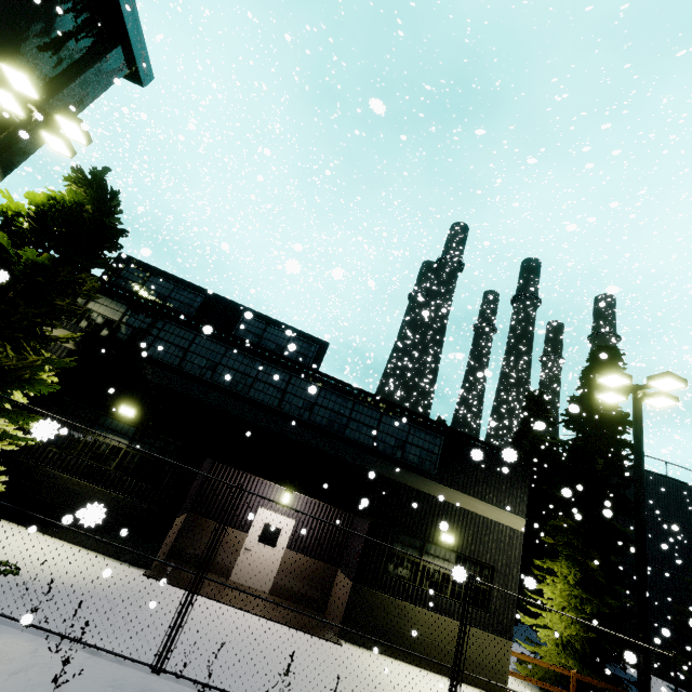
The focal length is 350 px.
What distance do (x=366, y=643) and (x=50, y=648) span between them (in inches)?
354

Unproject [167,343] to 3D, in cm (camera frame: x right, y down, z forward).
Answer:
(-659, -10, 1275)

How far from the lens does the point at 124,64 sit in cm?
1309

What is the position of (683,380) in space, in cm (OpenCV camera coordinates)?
(990, 100, 1014)

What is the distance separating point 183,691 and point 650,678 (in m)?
10.2

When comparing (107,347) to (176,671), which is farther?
(107,347)

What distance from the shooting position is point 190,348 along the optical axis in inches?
508

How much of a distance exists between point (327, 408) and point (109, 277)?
11.9m

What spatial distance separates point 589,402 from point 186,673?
85.6ft

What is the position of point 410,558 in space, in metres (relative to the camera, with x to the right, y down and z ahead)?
(2.26, 7.46, 12.14)

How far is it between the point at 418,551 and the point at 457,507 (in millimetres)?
2168

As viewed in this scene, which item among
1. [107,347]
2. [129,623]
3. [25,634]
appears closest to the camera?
[25,634]

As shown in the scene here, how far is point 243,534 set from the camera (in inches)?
503

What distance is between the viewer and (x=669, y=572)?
22375mm

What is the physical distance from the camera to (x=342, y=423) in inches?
522

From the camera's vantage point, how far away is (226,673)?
21.6 ft

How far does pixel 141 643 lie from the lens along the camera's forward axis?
6457 millimetres

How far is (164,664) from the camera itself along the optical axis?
6.12 meters

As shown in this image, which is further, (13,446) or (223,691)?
(13,446)

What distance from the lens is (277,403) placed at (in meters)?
12.9

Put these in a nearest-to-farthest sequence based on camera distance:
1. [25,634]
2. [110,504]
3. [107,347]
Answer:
[25,634] → [110,504] → [107,347]

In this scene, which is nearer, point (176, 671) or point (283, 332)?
point (176, 671)

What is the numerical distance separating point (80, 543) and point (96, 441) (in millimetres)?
2879
